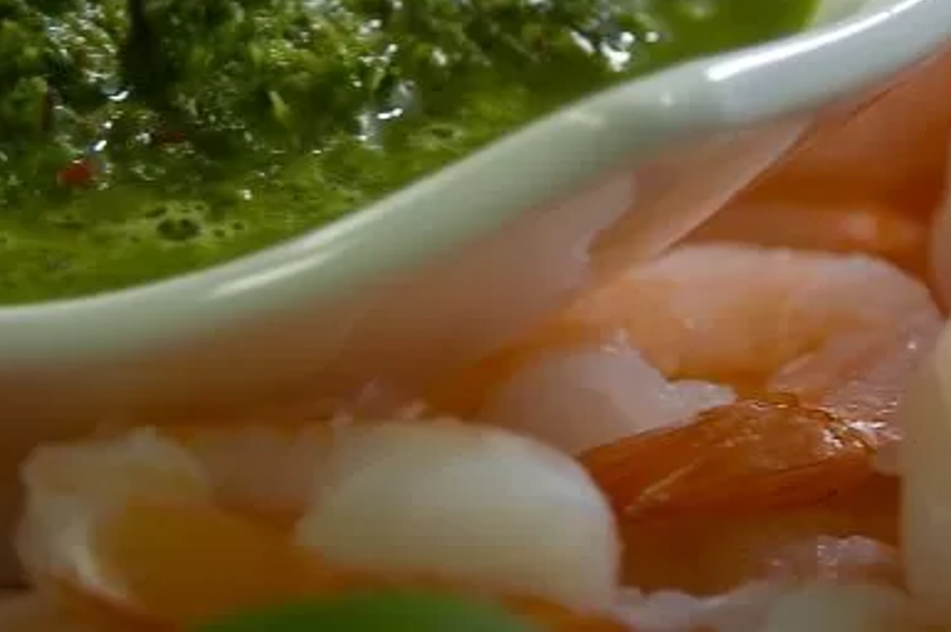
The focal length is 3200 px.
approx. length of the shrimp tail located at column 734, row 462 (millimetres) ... 24
